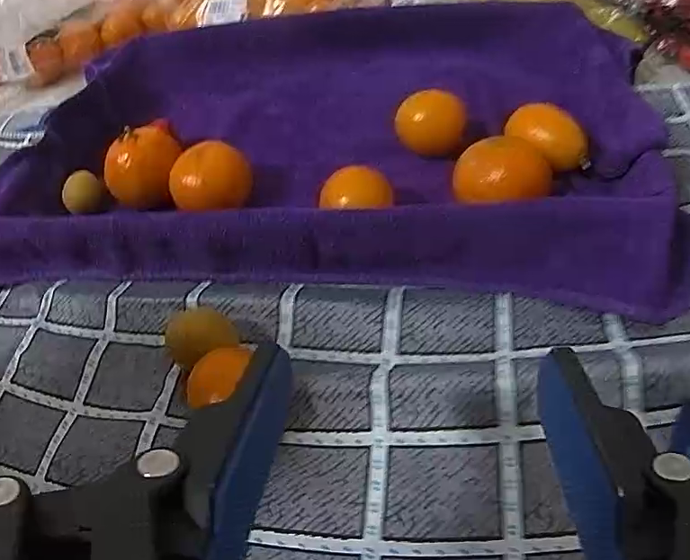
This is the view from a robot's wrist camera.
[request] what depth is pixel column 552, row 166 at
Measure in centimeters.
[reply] Around 23.4 centimeters.
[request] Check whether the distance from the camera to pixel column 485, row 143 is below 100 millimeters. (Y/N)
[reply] N
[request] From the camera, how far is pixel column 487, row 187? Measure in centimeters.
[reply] Depth: 21.8 centimeters.
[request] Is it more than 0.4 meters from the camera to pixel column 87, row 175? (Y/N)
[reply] N
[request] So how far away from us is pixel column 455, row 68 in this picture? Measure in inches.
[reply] Estimated at 12.9 inches.
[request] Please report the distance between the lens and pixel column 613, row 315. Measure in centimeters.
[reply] About 19.5 centimeters.
